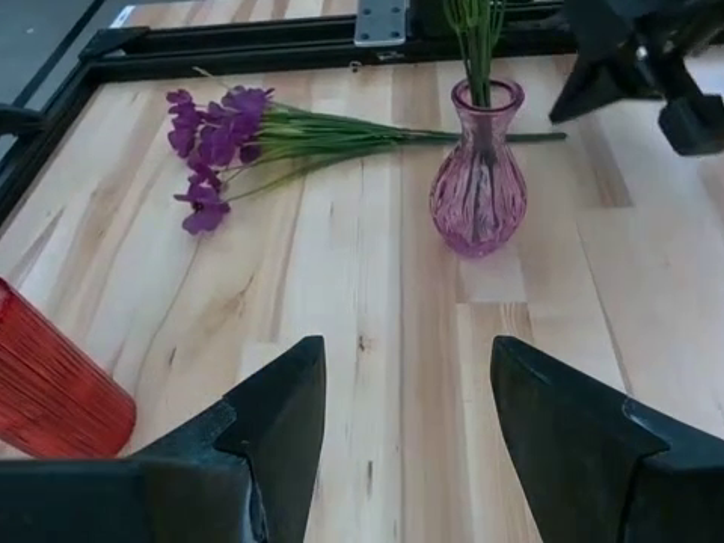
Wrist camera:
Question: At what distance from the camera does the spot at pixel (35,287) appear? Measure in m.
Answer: Approximately 0.348 m.

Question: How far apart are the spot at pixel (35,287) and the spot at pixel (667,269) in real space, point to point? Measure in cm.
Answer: Approximately 43.0 cm.

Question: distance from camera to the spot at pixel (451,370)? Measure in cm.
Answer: Approximately 27.8 cm.

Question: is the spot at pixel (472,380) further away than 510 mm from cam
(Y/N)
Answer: N.

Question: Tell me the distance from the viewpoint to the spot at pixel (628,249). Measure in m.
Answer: Approximately 0.320 m.

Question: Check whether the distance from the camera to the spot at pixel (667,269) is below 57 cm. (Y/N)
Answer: Y.

